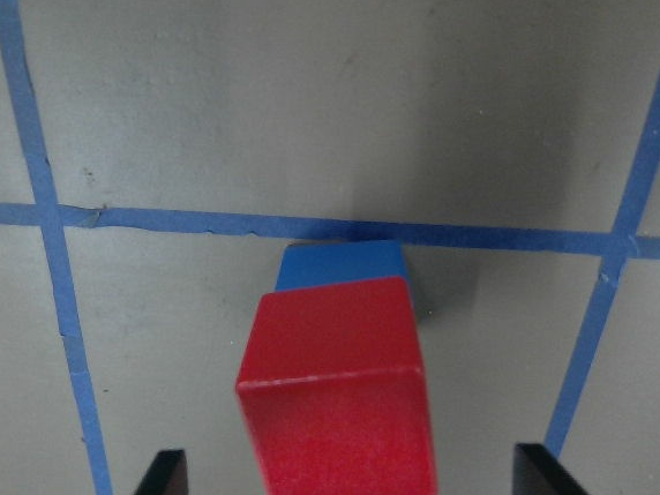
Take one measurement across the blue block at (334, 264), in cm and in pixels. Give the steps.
True span ≈ 4.8 cm
Edges: (280, 268), (403, 259)
Span in pixels = sqrt((403 - 280)^2 + (268 - 259)^2) = 123 px
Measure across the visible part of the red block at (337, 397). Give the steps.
True span ≈ 4.8 cm
Edges: (243, 409), (425, 386)
Span in pixels = sqrt((425 - 243)^2 + (409 - 386)^2) = 183 px
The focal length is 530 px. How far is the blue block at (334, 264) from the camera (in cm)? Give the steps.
Distance = focal length * true span / span in pixels = 530 * 4.8 / 123 = 20.7 cm
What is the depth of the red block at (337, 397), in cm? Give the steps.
Distance = focal length * true span / span in pixels = 530 * 4.8 / 183 = 13.9 cm
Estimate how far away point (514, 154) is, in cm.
20.3
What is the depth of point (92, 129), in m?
0.21
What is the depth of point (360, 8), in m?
0.18
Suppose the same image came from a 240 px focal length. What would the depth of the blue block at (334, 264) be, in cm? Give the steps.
Distance = focal length * true span / span in pixels = 240 * 4.8 / 123 = 9.4 cm
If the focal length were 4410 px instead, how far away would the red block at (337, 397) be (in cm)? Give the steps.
Distance = focal length * true span / span in pixels = 4410 * 4.8 / 183 = 115.7 cm
